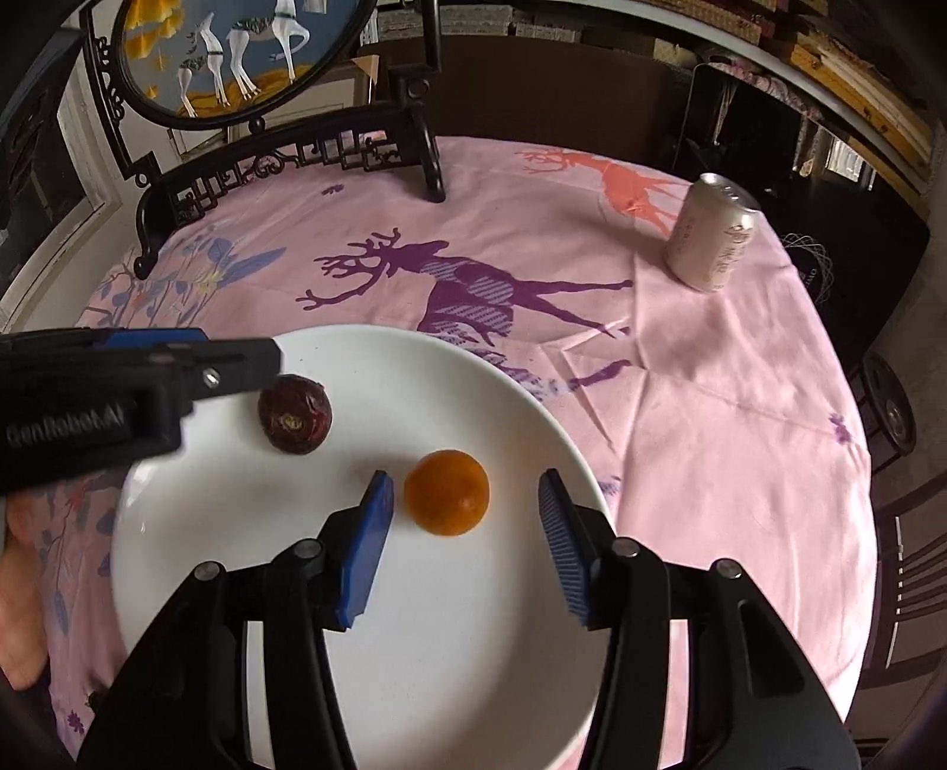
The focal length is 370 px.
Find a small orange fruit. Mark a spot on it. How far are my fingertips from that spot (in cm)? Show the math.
Where the fingertips would meet: at (471, 487), depth ≈ 12.9 cm
Small orange fruit: at (448, 487), depth ≈ 13.8 cm
Ahead = object depth − fingertip depth = 13.8 − 12.9 = 0.9 cm
Right of the fingertips ≈ -0.9 cm
Down from the fingertips ≈ 0.3 cm
Distance = √(ahead² + right² + down²) = √(0.9² + (-0.9)² + 0.3²) = 1.3 cm
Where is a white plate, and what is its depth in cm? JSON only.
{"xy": [465, 664], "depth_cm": 12.4}
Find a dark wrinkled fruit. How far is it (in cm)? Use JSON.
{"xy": [294, 410], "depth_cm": 16.5}
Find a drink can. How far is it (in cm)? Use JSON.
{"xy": [711, 233], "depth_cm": 21.1}
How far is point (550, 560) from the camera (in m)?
0.140
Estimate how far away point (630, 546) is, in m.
0.076
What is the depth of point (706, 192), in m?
0.202
